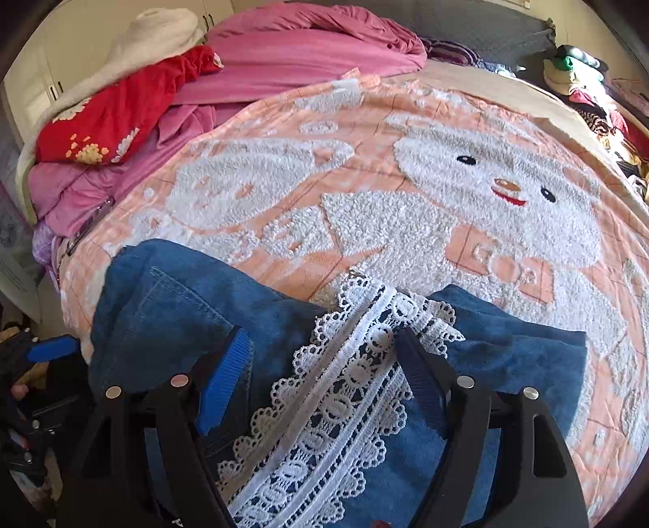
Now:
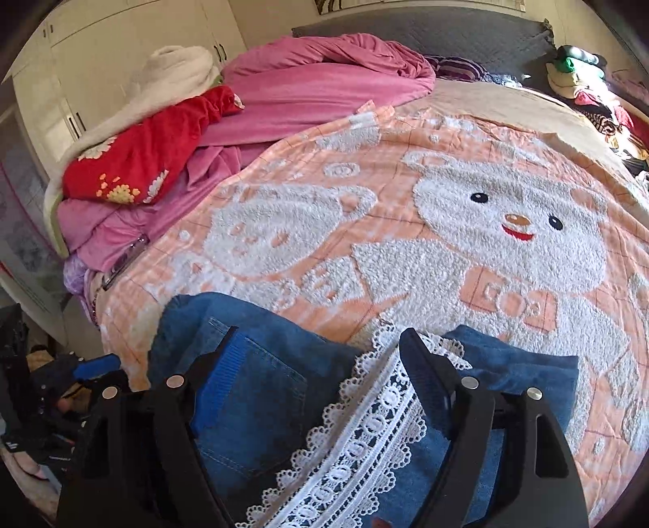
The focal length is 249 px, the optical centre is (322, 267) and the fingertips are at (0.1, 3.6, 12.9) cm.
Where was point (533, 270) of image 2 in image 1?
[527, 235]
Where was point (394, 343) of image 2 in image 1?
[367, 302]
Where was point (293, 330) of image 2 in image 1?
[245, 283]
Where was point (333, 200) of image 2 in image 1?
[306, 151]
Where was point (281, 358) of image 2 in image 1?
[225, 315]
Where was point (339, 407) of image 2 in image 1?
[292, 383]
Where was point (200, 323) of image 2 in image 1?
[141, 273]
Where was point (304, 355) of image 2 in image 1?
[255, 312]
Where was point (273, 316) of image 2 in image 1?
[223, 266]
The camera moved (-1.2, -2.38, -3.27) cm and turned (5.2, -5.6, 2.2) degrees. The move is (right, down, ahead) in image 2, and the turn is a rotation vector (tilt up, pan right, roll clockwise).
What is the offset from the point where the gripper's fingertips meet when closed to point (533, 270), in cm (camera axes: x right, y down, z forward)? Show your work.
Same point in image 1: (527, 235)
Lens distortion: too large to triangulate
Estimated depth ≈ 18.2 cm
Right of the camera ≈ 21.2 cm
Down from the camera ≈ 0.3 cm
Offset = (right, down, depth) − fingertips = (21.2, 0.3, 18.2) − (0.1, 3.6, 12.9) = (21.1, -3.3, 5.3) cm
Between the fingers? no
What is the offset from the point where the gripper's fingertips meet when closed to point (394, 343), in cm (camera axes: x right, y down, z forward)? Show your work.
Same point in image 1: (367, 302)
Lens distortion: too large to triangulate
Estimated depth ≈ 13.9 cm
Right of the camera ≈ 4.3 cm
Down from the camera ≈ 4.5 cm
Offset = (right, down, depth) − fingertips = (4.3, 4.5, 13.9) − (0.1, 3.6, 12.9) = (4.2, 0.9, 1.0) cm
Between the fingers? maybe
